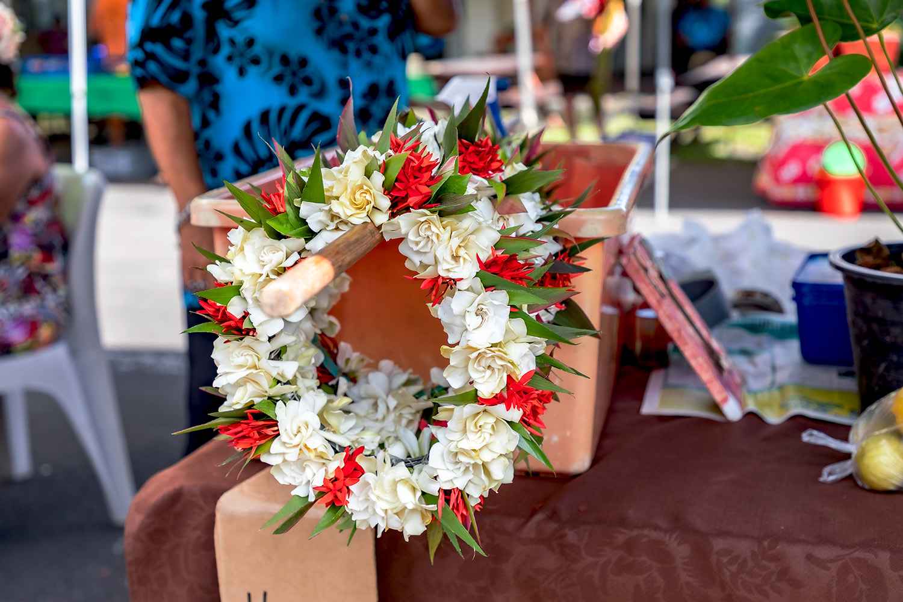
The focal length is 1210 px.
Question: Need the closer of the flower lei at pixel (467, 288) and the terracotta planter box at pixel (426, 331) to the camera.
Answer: The flower lei is in front.

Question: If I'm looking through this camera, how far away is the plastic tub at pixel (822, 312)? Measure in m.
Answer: Its depth is about 1.404m.

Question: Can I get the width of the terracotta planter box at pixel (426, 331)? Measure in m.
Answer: It measures about 0.401m.

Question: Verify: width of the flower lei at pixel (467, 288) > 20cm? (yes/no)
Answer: Yes.

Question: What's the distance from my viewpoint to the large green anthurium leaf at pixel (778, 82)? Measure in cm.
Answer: About 115.7cm.

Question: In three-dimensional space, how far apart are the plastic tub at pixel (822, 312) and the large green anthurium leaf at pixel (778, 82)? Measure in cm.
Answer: 35.3cm

